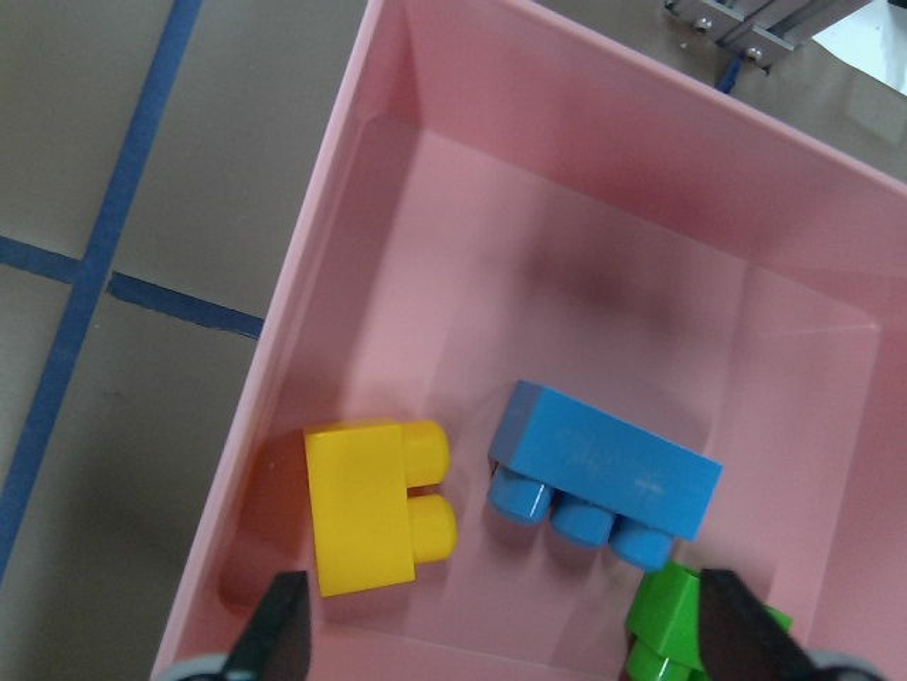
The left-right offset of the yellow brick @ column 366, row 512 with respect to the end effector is 5 cm left.
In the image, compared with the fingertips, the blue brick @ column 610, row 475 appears higher.
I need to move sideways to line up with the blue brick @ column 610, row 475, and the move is 5 cm right.
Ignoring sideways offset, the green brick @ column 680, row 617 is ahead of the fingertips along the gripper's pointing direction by 13 cm.
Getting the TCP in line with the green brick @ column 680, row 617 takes 9 cm right and 8 cm down.
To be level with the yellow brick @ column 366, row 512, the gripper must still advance 9 cm.
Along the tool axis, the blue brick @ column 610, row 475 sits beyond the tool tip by 12 cm.
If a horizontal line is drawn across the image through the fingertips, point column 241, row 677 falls below it.
